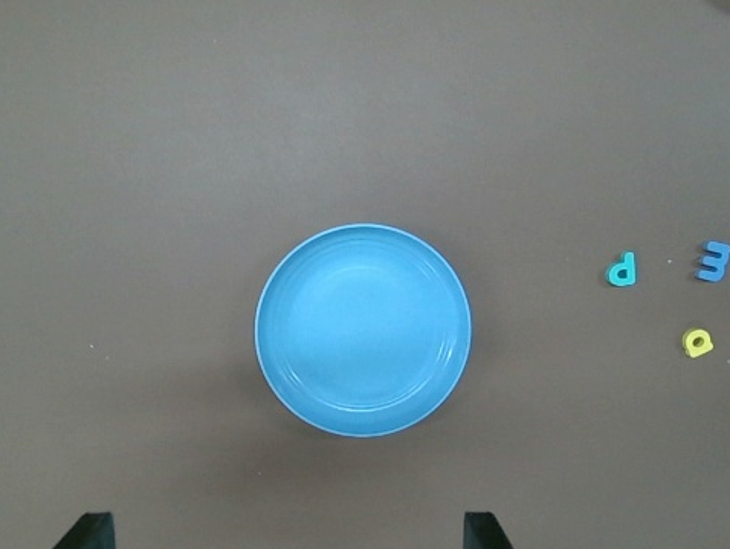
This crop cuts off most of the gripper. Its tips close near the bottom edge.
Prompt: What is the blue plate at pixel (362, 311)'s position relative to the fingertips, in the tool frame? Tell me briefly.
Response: 4.2 cm right, 1.9 cm up and 39.7 cm forward, gripper frame.

